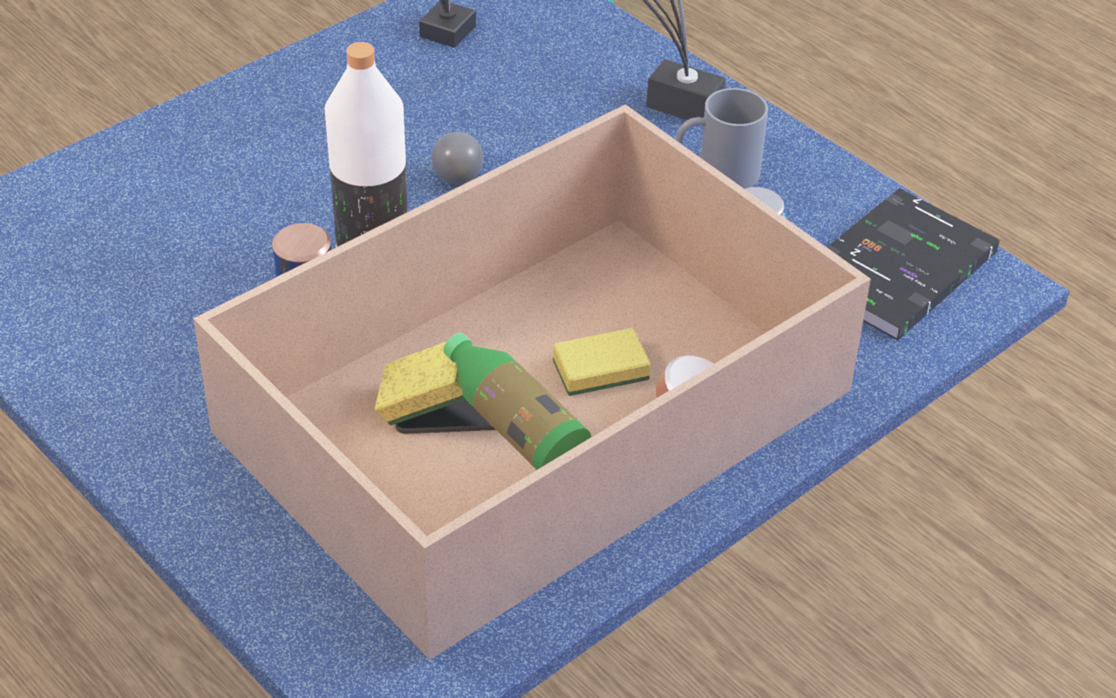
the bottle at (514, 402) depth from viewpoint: 6 ft
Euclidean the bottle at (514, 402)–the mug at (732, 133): 2 ft
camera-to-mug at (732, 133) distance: 8 ft
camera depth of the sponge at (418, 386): 7 ft
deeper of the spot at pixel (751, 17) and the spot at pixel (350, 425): The spot at pixel (751, 17)
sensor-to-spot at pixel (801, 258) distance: 7 ft
